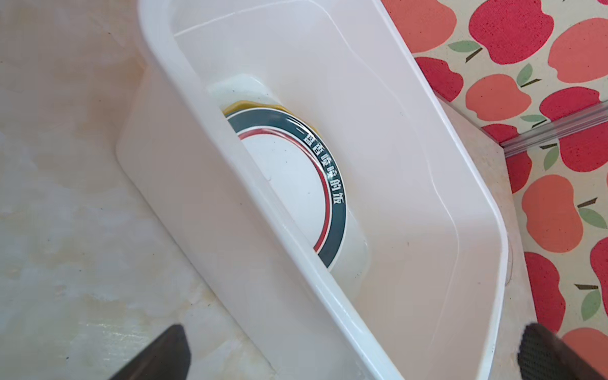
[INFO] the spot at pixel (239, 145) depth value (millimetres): 177
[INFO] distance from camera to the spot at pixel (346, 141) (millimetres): 408
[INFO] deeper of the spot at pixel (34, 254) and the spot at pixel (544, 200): spot at pixel (544, 200)
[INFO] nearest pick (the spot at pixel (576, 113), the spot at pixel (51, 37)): spot at pixel (51, 37)
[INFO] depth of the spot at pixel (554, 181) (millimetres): 798
